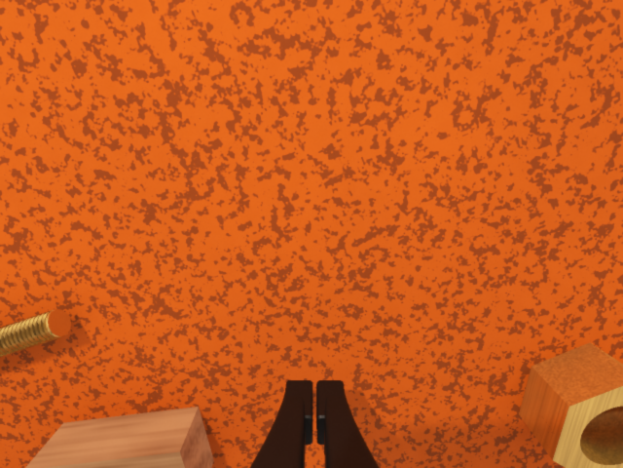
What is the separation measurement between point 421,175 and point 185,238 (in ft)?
0.264

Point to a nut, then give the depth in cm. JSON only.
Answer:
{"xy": [572, 404], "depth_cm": 11.2}

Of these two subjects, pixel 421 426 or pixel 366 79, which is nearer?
pixel 366 79

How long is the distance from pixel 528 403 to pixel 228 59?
6.27 inches

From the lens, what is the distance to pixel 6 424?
5.48 inches

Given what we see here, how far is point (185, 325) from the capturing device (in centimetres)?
12.7

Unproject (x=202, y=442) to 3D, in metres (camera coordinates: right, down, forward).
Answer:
(-0.042, 0.081, 0.136)

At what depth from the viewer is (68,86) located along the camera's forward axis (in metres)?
0.104

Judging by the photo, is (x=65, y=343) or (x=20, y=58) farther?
(x=65, y=343)

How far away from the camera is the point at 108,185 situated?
11.3 cm

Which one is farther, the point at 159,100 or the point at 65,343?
the point at 65,343

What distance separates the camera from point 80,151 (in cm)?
11.0

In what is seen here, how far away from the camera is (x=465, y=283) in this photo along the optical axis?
0.122 meters

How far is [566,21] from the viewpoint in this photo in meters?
0.100

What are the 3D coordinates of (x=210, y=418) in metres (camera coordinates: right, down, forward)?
(-0.040, 0.073, 0.139)

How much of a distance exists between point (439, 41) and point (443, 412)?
132mm

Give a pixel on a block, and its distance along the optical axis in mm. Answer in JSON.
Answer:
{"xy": [129, 442], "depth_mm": 125}

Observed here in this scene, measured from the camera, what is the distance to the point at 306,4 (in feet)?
0.323

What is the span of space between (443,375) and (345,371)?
0.037m
